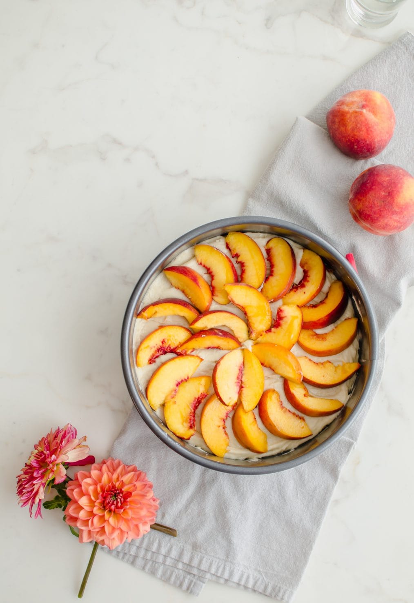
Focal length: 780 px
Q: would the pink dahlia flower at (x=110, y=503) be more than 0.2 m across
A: No.
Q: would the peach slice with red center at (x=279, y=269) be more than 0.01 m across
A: Yes.
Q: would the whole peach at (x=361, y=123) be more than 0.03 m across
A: Yes.
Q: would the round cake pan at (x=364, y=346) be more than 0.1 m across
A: Yes.
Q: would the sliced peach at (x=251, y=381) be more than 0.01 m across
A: Yes.
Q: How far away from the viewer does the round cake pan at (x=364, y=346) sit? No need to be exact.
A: I'd estimate 77 cm.
